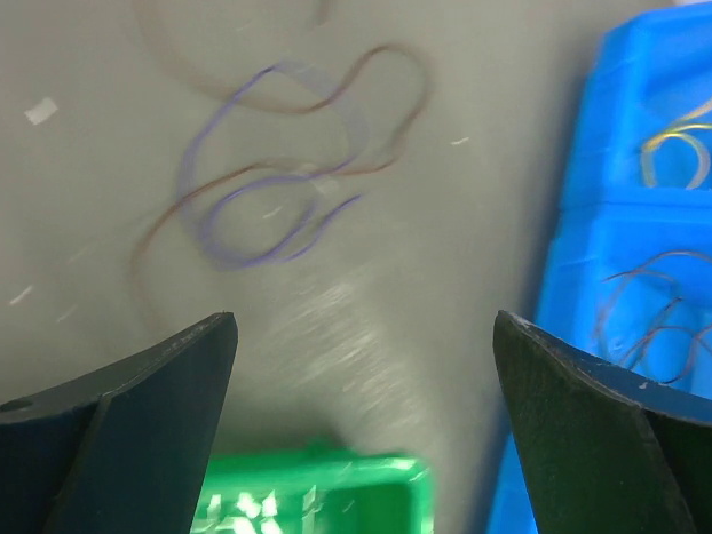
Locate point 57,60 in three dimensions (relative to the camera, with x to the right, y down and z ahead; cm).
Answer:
(-14.9, -10.4, 22.2)

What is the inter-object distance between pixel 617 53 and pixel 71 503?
0.406 m

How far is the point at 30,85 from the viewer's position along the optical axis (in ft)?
0.711

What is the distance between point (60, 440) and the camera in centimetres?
6.6

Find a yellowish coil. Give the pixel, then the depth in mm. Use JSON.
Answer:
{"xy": [678, 151], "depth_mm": 417}

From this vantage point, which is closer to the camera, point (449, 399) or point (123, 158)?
point (123, 158)

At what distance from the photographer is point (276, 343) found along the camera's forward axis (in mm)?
261

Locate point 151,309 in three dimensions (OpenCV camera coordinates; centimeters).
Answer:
(-10.8, 2.2, 23.5)

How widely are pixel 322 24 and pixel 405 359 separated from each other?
0.222 m

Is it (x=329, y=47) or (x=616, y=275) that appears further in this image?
(x=616, y=275)

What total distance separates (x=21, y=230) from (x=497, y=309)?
0.292 meters

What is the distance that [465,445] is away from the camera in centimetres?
31.2

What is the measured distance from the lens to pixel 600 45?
13.74 inches

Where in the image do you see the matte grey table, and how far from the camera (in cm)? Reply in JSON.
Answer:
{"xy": [443, 254], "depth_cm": 31.0}

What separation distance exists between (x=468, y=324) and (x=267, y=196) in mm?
165

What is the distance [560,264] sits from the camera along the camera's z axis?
316 mm

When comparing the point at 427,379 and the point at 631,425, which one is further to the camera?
the point at 427,379

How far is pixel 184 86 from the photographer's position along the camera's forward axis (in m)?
0.246

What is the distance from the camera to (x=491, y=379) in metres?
0.323

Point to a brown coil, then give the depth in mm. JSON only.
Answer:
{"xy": [658, 326], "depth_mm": 396}
